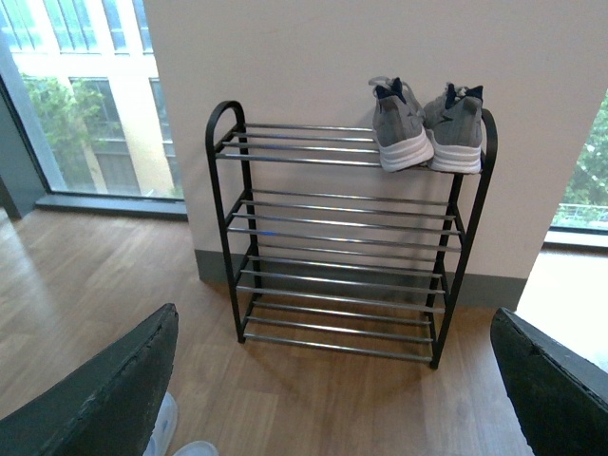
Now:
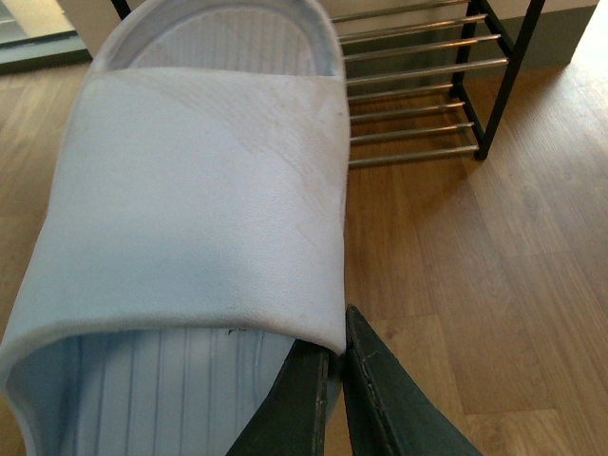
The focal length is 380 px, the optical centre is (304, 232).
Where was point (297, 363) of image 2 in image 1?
on the gripper
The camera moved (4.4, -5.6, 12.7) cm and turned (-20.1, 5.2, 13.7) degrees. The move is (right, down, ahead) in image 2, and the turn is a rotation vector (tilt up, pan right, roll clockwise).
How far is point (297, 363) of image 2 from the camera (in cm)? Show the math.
Same point in image 1: it moves with the camera, so can't triangulate
Depth ≈ 7.2 cm
